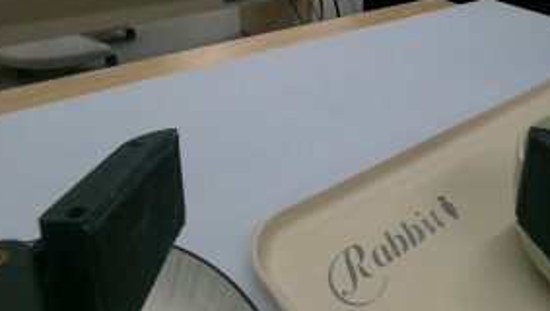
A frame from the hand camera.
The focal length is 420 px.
Query: Can you tell how far the plate seen at (205, 310) is from the camera?
a) 103 millimeters b) 182 millimeters c) 322 millimeters d) 570 millimeters
Result: b) 182 millimeters
Query: How far is the tray seen at (399, 280) from where the picture was taken?
a) 213 millimeters b) 344 millimeters
Result: a) 213 millimeters
Query: distance from camera to the spot at (127, 98)?
a) 217 millimeters b) 371 millimeters
Result: b) 371 millimeters
Query: Can you tell me which is farther away, the spot at (309, 304) or the spot at (477, 59)?
a) the spot at (309, 304) b) the spot at (477, 59)
Result: b) the spot at (477, 59)
